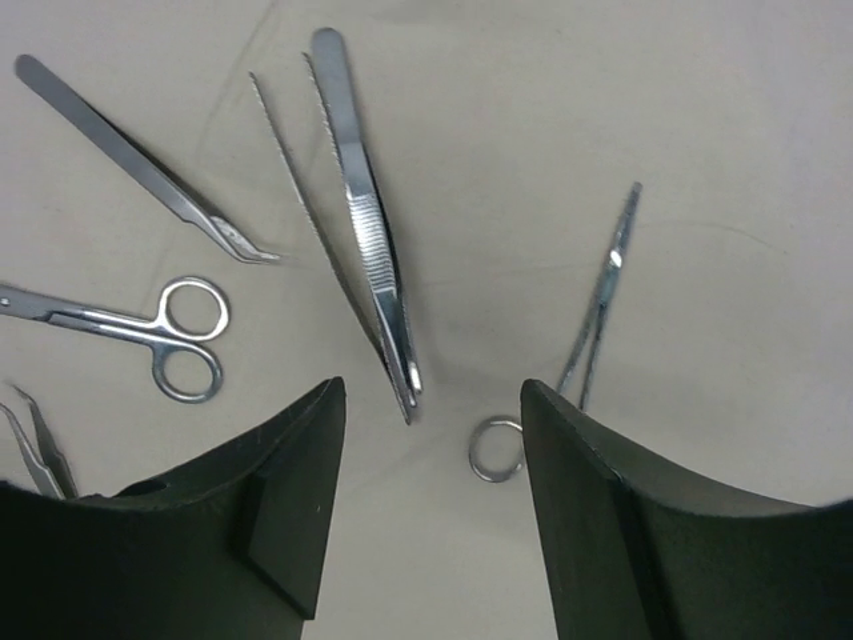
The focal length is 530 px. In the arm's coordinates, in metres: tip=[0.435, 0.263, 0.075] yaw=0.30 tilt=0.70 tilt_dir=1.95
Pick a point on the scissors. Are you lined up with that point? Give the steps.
Scissors: pixel (161, 334)
Going straight down, the gripper lands at: (443, 348)
Offset right in the picture ≈ -0.113 m
Offset up in the picture ≈ 0.005 m
Picture right, in the arm's axes = (cos(yaw), sin(yaw)) = (cos(0.30), sin(0.30)) = (0.955, 0.296)
Picture up, in the arm's axes = (-sin(yaw), cos(yaw)) = (-0.296, 0.955)
Move = offset right · picture right + offset up · picture up = -0.113 · (0.955, 0.296) + 0.005 · (-0.296, 0.955) = (-0.109, -0.029) m
New position = tip + move = (0.435, 0.263) + (-0.109, -0.029) = (0.326, 0.234) m
Distance to move = √((-0.109)² + (-0.029)²) = 0.113 m
Lined up (within 0.02 m)? 0.113 ≥ 0.02, so no
